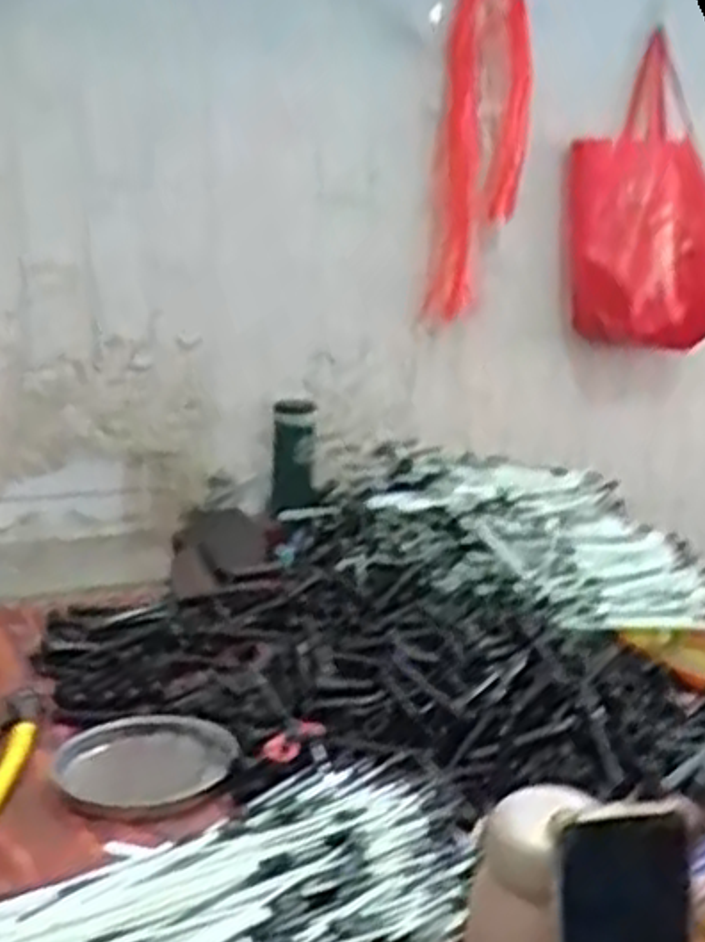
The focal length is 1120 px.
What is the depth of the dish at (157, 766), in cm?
87.6
